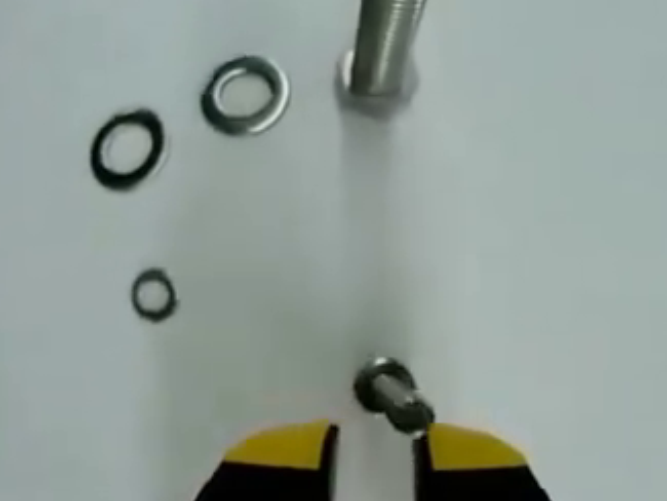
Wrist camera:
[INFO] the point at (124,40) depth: 17 centimeters
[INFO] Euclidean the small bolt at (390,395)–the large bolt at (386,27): 11 centimeters
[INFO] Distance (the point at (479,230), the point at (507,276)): 2 centimeters
